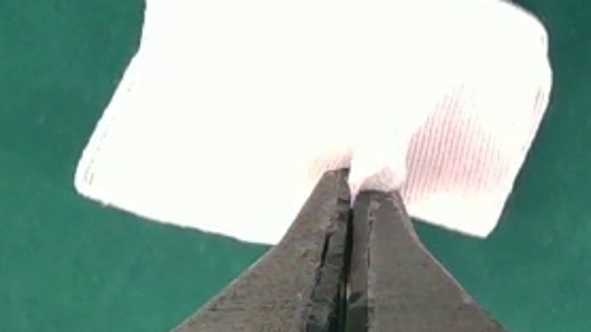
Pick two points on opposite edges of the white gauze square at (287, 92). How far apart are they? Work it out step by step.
Actual span ≈ 7.1 cm
Opposite edges: (133, 57), (528, 149)
Apparent span = √((528 - 133)² + (149 - 57)²) = 406 px
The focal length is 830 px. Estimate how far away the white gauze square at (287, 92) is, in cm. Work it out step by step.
Depth = focal length × actual span / apparent span = 830 × 7.1 / 406 = 14.5 cm
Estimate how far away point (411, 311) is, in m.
0.09
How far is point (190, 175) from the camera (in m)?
0.15
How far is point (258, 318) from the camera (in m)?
0.08
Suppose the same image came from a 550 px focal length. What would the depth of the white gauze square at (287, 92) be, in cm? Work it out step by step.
Depth = focal length × actual span / apparent span = 550 × 7.1 / 406 = 9.6 cm
